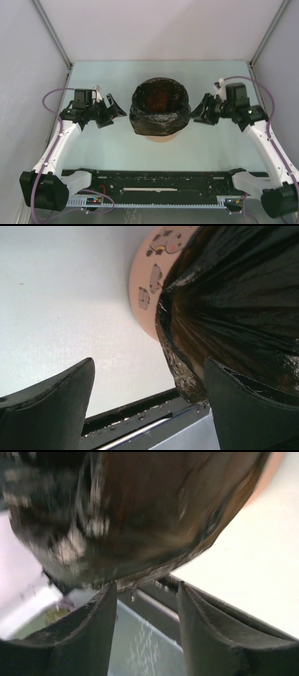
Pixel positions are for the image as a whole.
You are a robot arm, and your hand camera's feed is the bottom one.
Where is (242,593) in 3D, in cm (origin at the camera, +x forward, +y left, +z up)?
(36.1, -14.1, -4.5)

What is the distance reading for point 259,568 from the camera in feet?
1.083

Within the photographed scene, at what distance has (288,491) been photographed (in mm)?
277

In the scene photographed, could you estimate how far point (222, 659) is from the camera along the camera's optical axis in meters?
0.066

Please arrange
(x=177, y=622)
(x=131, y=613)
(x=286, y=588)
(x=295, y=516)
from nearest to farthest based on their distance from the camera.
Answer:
(x=295, y=516) → (x=286, y=588) → (x=177, y=622) → (x=131, y=613)

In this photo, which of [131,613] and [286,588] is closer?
[286,588]

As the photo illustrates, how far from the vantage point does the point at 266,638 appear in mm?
72

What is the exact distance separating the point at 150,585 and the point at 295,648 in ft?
1.617

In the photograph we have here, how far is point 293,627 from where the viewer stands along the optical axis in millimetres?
317

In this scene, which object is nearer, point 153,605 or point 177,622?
point 177,622

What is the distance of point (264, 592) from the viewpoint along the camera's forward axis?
0.334 metres

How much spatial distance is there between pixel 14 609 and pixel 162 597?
31.8 centimetres

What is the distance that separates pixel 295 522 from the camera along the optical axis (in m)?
0.281

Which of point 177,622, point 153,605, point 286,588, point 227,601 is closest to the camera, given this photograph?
point 286,588

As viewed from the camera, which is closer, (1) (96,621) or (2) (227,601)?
(1) (96,621)

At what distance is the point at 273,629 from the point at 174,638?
0.221m

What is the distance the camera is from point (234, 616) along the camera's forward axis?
0.385m

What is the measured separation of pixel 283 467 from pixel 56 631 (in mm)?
300

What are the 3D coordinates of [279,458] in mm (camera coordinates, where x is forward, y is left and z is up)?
(273, -150, 121)

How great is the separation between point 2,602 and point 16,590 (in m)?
0.059

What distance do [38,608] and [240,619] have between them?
42.5cm

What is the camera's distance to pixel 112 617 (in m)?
0.139

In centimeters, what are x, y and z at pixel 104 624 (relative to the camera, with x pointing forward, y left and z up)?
(11.1, 2.1, -2.8)
